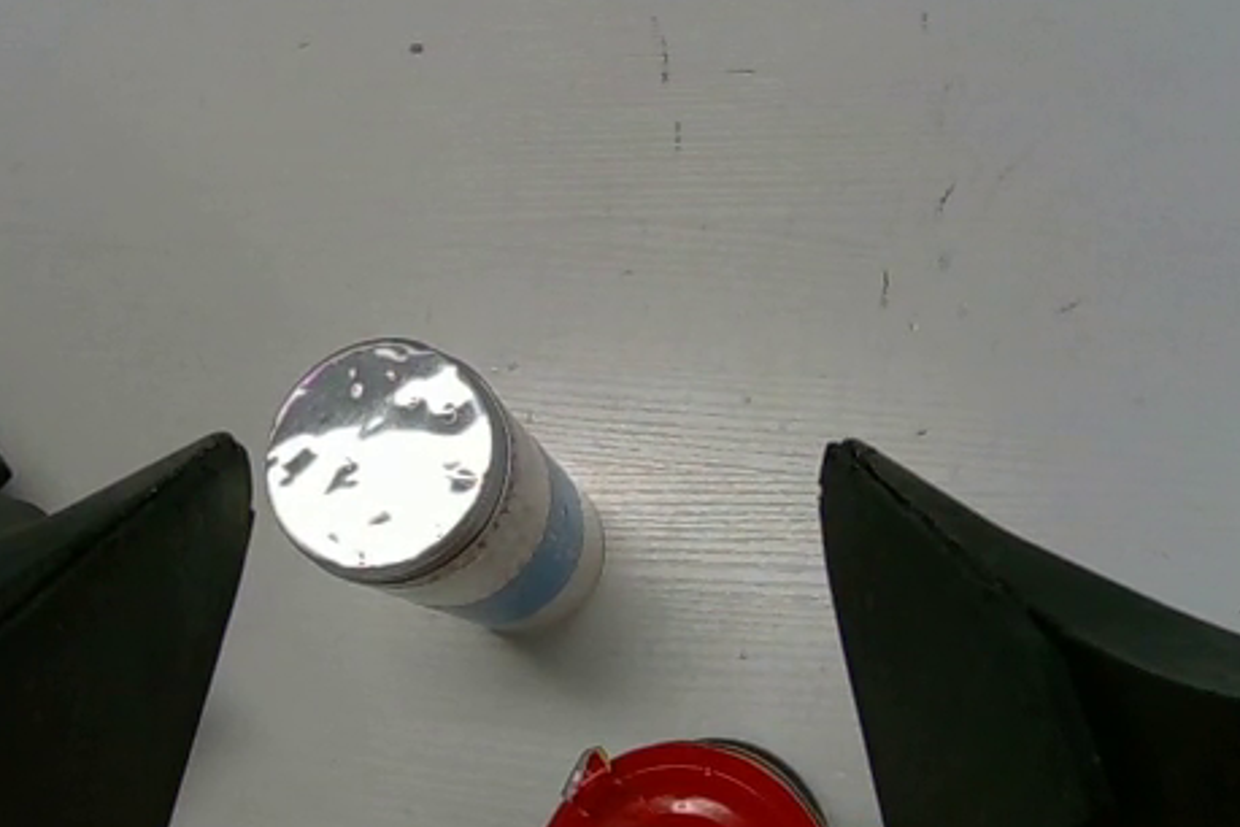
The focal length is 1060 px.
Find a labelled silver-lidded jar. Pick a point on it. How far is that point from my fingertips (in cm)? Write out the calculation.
Where the fingertips would meet: at (534, 461), depth ≈ 14.9 cm
Labelled silver-lidded jar: at (406, 482), depth ≈ 24.3 cm
Ahead = object depth − fingertip depth = 24.3 − 14.9 = 9.4 cm
Right of the fingertips ≈ -3.3 cm
Down from the fingertips ≈ 1.5 cm
Distance = √(ahead² + right² + down²) = √(9.4² + (-3.3)² + 1.5²) = 10.1 cm
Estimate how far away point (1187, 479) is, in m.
0.348
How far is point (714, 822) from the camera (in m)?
0.215
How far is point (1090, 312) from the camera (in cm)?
37.3
